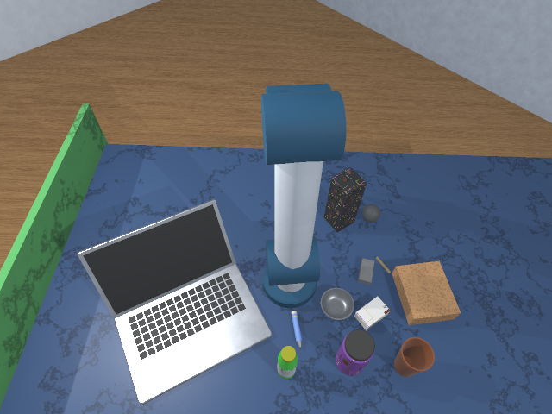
Tell me the distance from the viewpoint to the block @ (366, 271). Report lengths in centimeters. -> 102.0 centimeters
Is the distance from the camera to the spot at (178, 181) greater than the distance to the spot at (170, 372)? Return a boolean. -> true
what is distance of the spot at (231, 119) to the camera
Report lengths in centimeters. -> 262.9 centimeters
Distance of the box @ (372, 313) from the lens? Report lengths in centimeters. -> 94.5 centimeters
Figure out whether the spot at (226, 344) or the spot at (222, 117) is nearer the camera. -> the spot at (226, 344)
What's the depth of the laptop @ (175, 298) in this frame? Report lengths in centimeters. -> 98.0 centimeters
More than 200 centimeters between the camera and the spot at (534, 287)? Return a boolean. -> false
